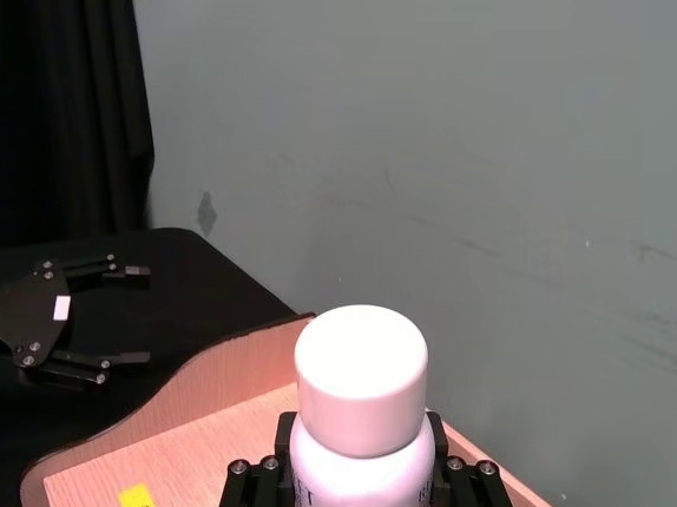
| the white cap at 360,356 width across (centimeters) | 3.2 |
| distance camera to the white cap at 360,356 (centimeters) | 12.1 |
